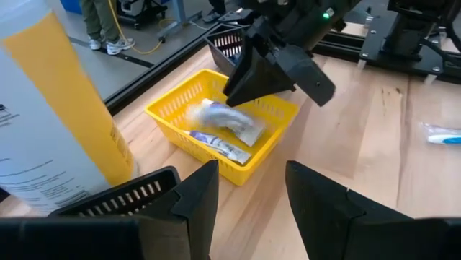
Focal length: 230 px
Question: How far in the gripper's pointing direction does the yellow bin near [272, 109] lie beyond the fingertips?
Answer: 187 mm

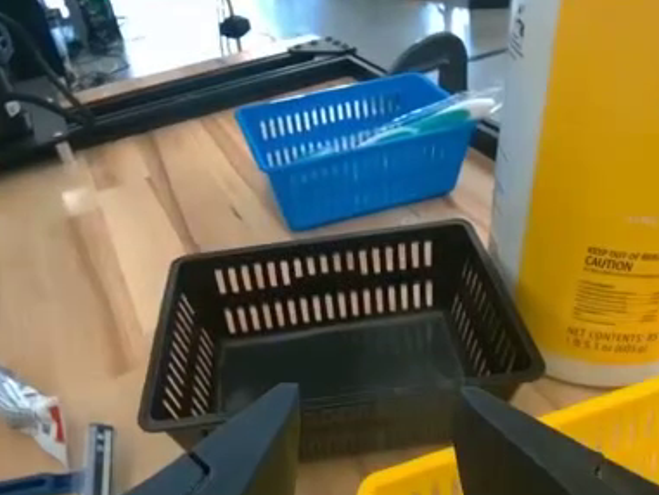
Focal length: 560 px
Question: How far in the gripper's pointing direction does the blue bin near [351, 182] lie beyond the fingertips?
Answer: 291 mm

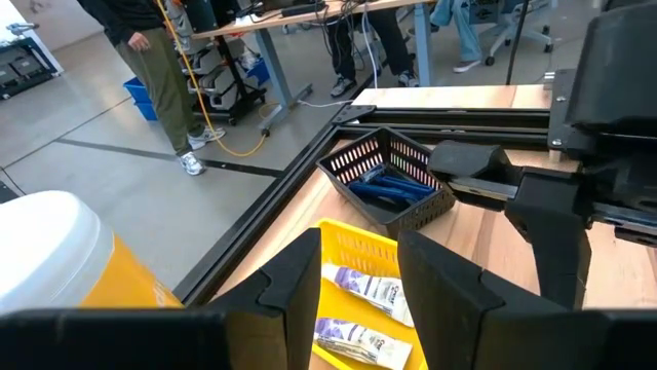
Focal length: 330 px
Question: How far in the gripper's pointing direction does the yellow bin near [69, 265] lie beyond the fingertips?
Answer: 28 mm

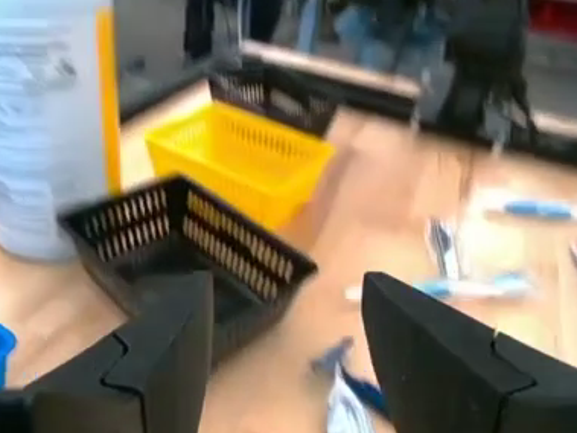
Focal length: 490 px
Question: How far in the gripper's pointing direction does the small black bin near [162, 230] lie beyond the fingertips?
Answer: 282 mm

